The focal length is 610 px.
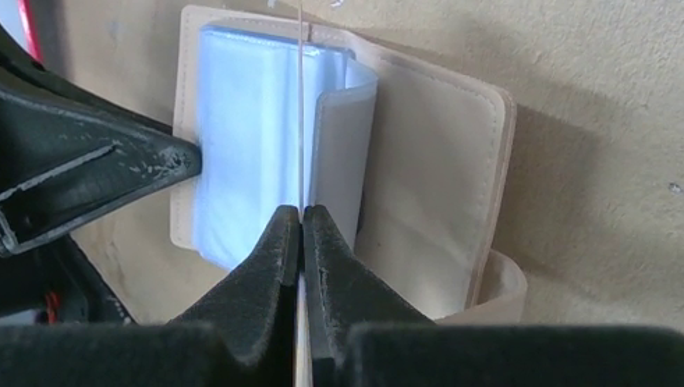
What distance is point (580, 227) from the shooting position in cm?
15.6

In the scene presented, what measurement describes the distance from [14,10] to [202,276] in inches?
8.87

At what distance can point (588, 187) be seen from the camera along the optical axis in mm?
152

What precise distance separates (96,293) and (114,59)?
171 mm

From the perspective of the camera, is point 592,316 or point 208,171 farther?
point 208,171

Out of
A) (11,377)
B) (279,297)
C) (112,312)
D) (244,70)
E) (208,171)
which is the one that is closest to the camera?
(11,377)

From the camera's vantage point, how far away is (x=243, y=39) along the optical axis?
20.7 centimetres

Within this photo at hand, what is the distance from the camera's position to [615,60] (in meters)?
0.141

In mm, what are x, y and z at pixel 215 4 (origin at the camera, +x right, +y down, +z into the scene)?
(-55, -81, 254)

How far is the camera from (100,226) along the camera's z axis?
40.4cm

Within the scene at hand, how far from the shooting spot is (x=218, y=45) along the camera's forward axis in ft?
0.704

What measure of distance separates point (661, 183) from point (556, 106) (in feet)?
0.098

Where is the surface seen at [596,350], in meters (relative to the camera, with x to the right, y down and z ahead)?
(0.014, 0.009, 0.034)

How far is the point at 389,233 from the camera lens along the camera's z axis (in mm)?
180

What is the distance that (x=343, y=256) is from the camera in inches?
4.24

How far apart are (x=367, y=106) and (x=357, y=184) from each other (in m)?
0.023

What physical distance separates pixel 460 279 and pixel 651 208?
49mm

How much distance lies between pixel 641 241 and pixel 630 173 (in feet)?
0.053

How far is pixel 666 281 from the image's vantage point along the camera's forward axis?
0.470ft

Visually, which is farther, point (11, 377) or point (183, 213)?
point (183, 213)

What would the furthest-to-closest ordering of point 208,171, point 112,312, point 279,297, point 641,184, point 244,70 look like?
point 112,312 → point 208,171 → point 244,70 → point 641,184 → point 279,297

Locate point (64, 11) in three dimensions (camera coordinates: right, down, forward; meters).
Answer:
(-0.183, -0.120, 0.382)
